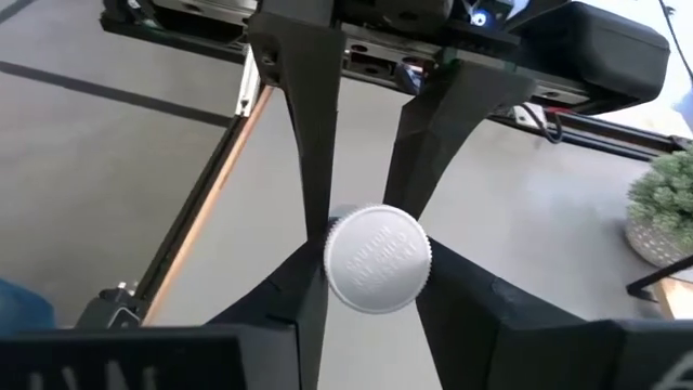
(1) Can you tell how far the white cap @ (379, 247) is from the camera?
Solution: 8.4 centimetres
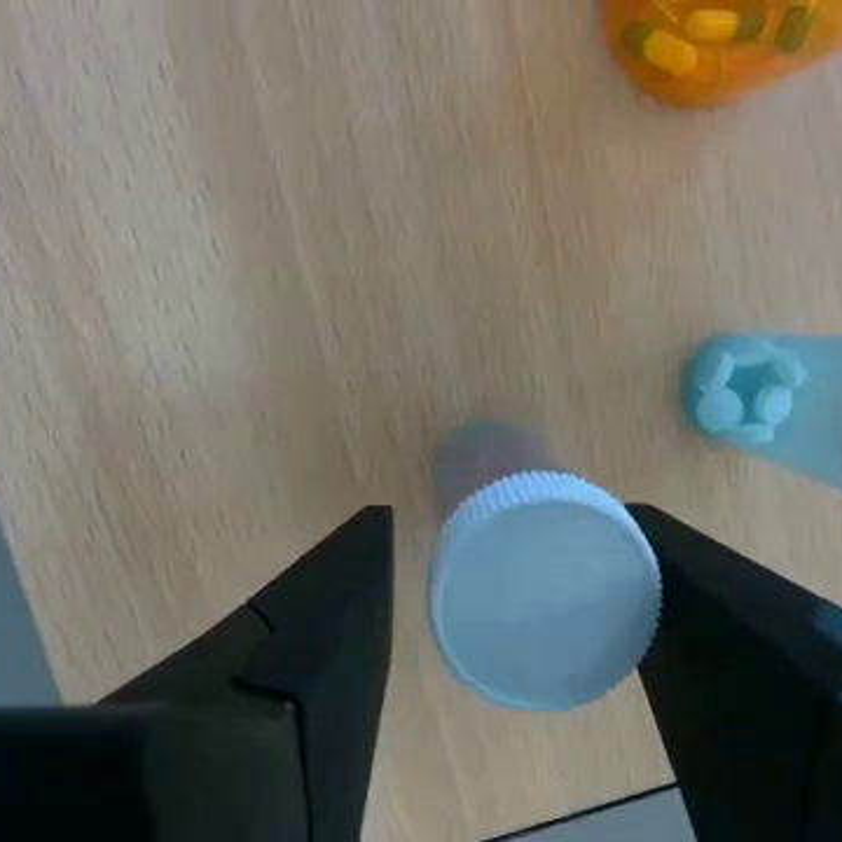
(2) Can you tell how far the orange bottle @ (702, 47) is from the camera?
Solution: 12.6 centimetres
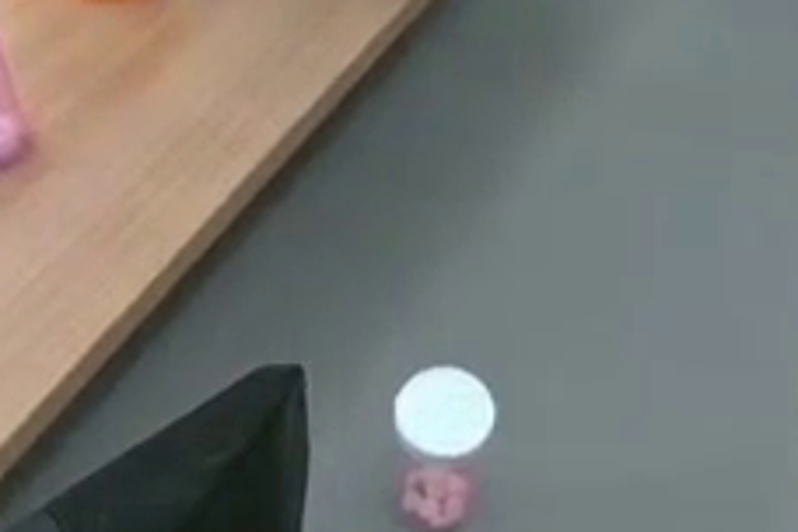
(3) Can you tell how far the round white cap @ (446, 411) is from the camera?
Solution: 29.8 centimetres
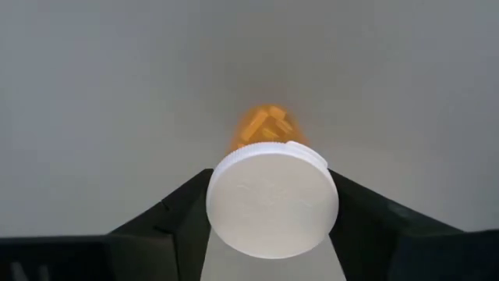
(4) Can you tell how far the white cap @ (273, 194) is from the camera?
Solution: 7.8 centimetres
